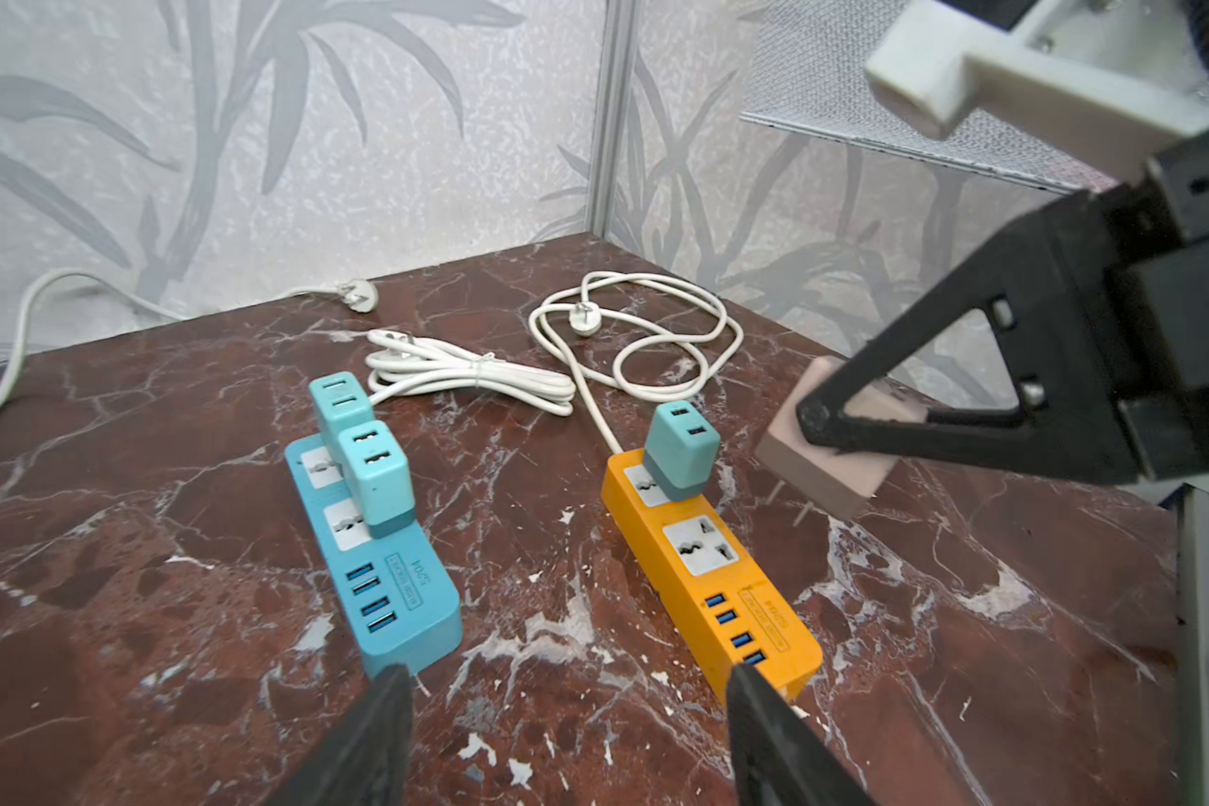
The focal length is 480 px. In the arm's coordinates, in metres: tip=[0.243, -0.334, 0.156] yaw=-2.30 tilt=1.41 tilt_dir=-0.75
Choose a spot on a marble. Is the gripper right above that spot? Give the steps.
Marble: pixel (114, 586)
Spot straight below the gripper: below the image
Gap right in the image ≈ -0.232 m
Gap up in the image ≈ 0.113 m
Image right, in the arm's axes = (cos(yaw), sin(yaw)) = (cos(-2.30), sin(-2.30)) = (-0.666, -0.746)
Image up, in the arm's axes = (-sin(yaw), cos(yaw)) = (0.746, -0.666)
Move = gap right · image right + gap up · image up = -0.232 · (-0.666, -0.746) + 0.113 · (0.746, -0.666) = (0.239, 0.098) m
Goal = tip + move = (0.243, -0.334) + (0.239, 0.098) = (0.482, -0.236) m
Distance to move = √(0.239² + 0.098²) = 0.258 m
Lined up (within 0.02 m)? 0.258 ≥ 0.02, so no
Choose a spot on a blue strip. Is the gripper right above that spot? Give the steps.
Blue strip: pixel (392, 586)
Spot straight below the gripper: below the image
Gap right in the image ≈ -0.076 m
Gap up in the image ≈ 0.102 m
Image right, in the arm's axes = (cos(yaw), sin(yaw)) = (cos(-2.30), sin(-2.30)) = (-0.666, -0.746)
Image up, in the arm's axes = (-sin(yaw), cos(yaw)) = (0.746, -0.666)
Move = gap right · image right + gap up · image up = -0.076 · (-0.666, -0.746) + 0.102 · (0.746, -0.666) = (0.127, -0.011) m
Goal = tip + move = (0.243, -0.334) + (0.127, -0.011) = (0.370, -0.345) m
Distance to move = √(0.127² + (-0.011)²) = 0.127 m
Lined up (within 0.02 m)? 0.127 ≥ 0.02, so no
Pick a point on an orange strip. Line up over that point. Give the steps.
Orange strip: pixel (708, 580)
Spot straight below the gripper: below the image
Gap right in the image ≈ 0.092 m
Gap up in the image ≈ 0.117 m
Image right, in the arm's axes = (cos(yaw), sin(yaw)) = (cos(-2.30), sin(-2.30)) = (-0.666, -0.746)
Image up, in the arm's axes = (-sin(yaw), cos(yaw)) = (0.746, -0.666)
Move = gap right · image right + gap up · image up = 0.092 · (-0.666, -0.746) + 0.117 · (0.746, -0.666) = (0.026, -0.147) m
Goal = tip + move = (0.243, -0.334) + (0.026, -0.147) = (0.269, -0.481) m
Distance to move = √(0.026² + (-0.147)²) = 0.149 m
Already lined up (within 0.02 m)? 0.149 ≥ 0.02, so no
